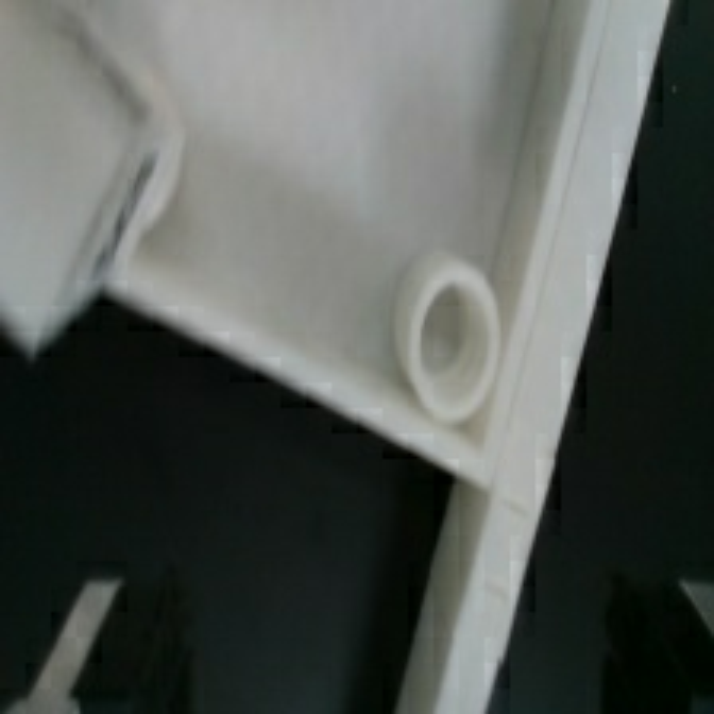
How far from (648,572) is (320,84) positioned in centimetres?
19.8

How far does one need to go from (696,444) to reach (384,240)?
160 mm

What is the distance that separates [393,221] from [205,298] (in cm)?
7.1

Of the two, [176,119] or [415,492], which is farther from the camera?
[415,492]

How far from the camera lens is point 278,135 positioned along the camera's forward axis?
0.18m

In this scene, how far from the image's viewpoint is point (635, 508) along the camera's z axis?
23.3 centimetres

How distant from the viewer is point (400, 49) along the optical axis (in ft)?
0.60

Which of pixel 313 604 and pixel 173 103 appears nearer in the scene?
pixel 173 103

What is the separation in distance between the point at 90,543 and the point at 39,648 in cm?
3.2

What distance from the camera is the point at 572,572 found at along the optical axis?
0.764 feet

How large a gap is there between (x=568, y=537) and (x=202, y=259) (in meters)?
0.17

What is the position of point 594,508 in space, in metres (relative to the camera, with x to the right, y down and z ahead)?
(0.106, 0.040, 0.230)

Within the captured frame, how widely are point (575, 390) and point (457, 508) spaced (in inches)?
2.40

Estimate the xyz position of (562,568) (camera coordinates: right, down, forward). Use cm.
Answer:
(9.2, 5.6, 23.2)

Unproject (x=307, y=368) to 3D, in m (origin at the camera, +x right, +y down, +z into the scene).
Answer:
(-0.018, 0.003, 0.168)

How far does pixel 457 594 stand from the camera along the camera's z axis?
0.642ft

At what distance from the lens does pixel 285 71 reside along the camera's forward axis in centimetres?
17.8

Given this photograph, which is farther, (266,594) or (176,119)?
(266,594)

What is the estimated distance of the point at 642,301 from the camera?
21.9 centimetres

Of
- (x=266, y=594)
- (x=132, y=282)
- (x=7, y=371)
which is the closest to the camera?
(x=132, y=282)

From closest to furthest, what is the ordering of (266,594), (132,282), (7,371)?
1. (132,282)
2. (7,371)
3. (266,594)

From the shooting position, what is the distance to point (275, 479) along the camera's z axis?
0.659ft

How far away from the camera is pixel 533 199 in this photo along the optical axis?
181 millimetres
